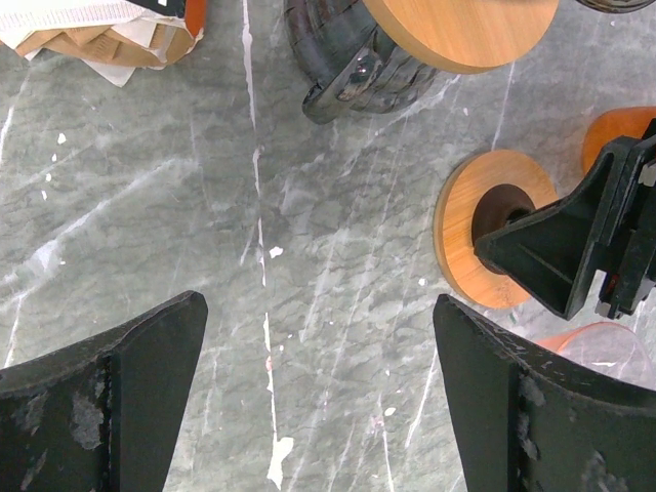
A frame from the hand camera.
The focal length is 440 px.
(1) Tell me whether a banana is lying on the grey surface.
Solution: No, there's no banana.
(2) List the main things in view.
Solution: Black gripper fingers, another black gripper, round wooden pieces, dark ribbed glass vessel, clear reddish cup, brown paper packaging, grey marbled surface
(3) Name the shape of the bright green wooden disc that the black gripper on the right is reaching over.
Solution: It's round, but light brown wood, not green.
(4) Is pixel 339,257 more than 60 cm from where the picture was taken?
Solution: no
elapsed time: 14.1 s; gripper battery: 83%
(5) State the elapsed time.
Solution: 14.1 s
